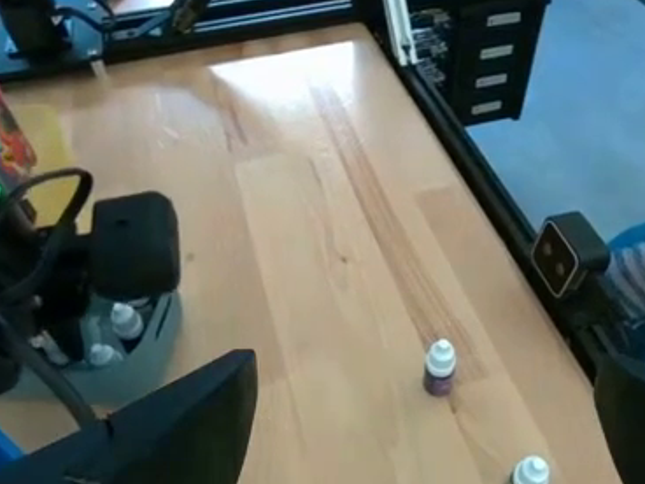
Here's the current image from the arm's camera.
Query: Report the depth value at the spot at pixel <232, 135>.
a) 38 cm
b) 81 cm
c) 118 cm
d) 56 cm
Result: d
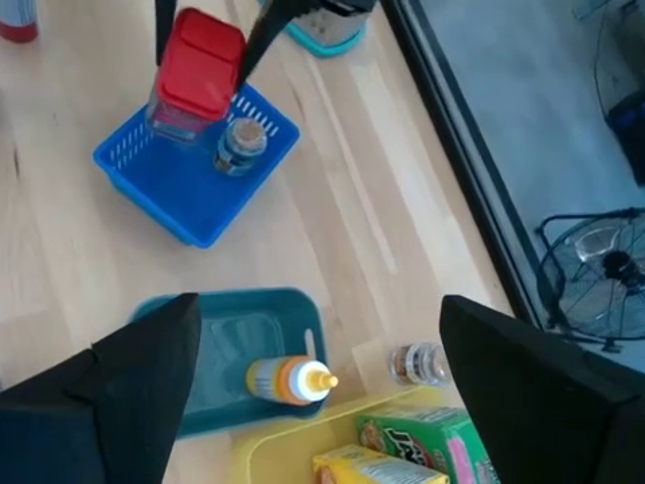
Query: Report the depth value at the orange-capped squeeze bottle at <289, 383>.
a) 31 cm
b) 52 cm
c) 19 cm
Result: a
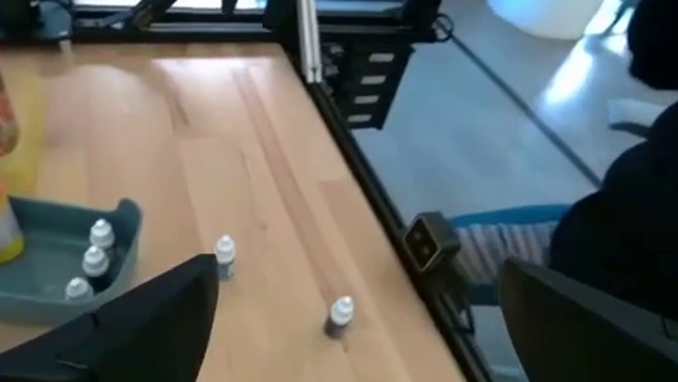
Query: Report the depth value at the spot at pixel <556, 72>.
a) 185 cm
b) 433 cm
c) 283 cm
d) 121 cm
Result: c
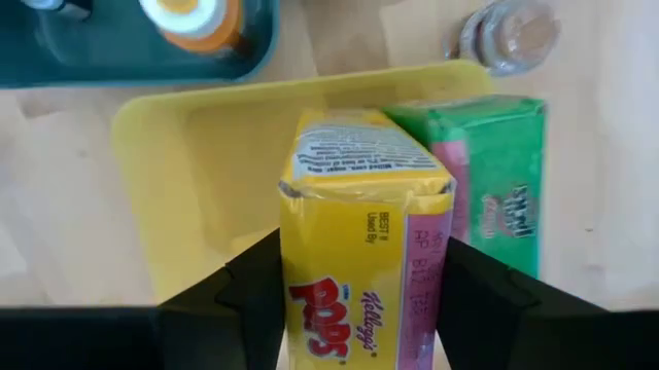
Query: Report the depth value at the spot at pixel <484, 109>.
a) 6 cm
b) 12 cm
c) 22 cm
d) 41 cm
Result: b
